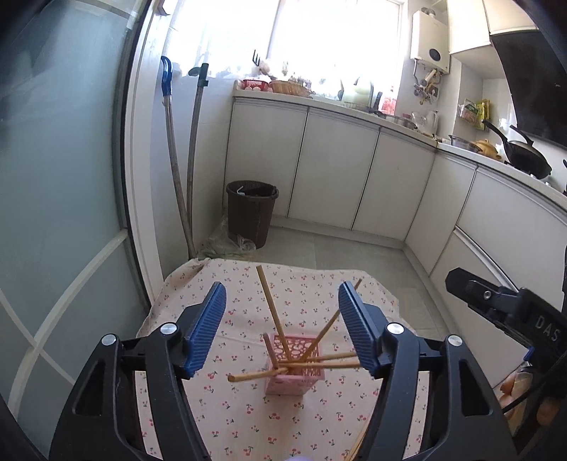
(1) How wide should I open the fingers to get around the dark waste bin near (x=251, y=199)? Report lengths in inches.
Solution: Around 8.5in.
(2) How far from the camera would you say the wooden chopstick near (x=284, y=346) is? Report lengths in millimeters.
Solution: Around 295mm.
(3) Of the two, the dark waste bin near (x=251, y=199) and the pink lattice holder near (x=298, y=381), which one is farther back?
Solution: The dark waste bin.
